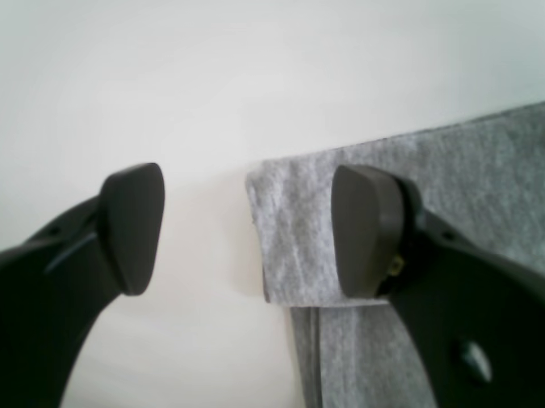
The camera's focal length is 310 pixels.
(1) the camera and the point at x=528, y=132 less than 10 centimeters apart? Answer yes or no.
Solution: no
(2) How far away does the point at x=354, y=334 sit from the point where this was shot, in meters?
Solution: 0.179 meters
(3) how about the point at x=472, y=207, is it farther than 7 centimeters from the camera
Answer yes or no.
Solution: yes
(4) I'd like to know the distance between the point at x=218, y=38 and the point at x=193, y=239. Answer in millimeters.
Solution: 132 millimeters
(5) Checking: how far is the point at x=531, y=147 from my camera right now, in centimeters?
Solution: 15.0 centimeters
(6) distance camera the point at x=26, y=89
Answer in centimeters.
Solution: 25.8 centimeters
